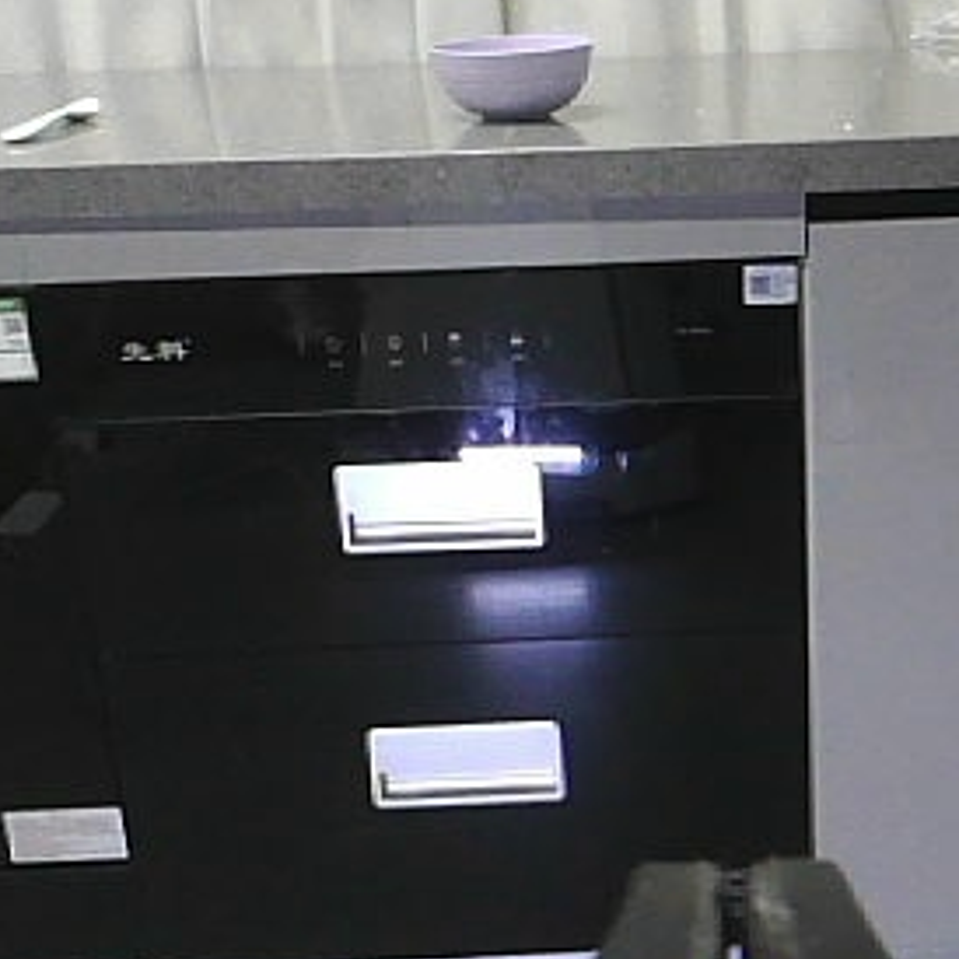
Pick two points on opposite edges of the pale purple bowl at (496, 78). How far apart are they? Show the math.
Physical span ≈ 11.5 cm
Edge pixels: (443, 82), (587, 73)
Span in pixels = √((587 - 443)² + (82 - 73)²) = 144 px
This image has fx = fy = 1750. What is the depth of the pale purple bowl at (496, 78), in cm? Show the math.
Distance from the camera = focal length × physical span / span in pixels = 1750 × 11.5 / 144 = 139.8 cm
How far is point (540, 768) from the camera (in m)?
1.45
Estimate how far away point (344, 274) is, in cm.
126.8
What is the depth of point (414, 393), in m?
1.31
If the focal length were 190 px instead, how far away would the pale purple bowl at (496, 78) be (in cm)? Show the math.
Distance from the camera = focal length × physical span / span in pixels = 190 × 11.5 / 144 = 15.2 cm
